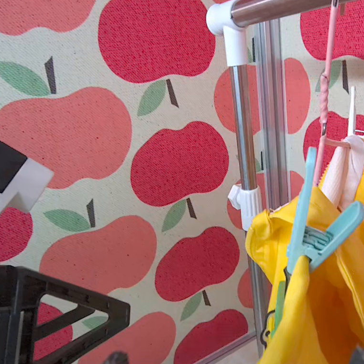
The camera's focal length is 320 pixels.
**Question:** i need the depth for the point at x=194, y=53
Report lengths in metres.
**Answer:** roughly 0.52 m

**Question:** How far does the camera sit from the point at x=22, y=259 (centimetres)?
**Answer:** roughly 53 cm

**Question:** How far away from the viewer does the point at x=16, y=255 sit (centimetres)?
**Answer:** roughly 52 cm

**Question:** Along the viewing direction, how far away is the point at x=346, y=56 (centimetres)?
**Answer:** roughly 44 cm

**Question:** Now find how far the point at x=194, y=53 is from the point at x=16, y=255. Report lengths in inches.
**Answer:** roughly 16 in

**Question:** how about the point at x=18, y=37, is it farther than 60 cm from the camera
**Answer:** no

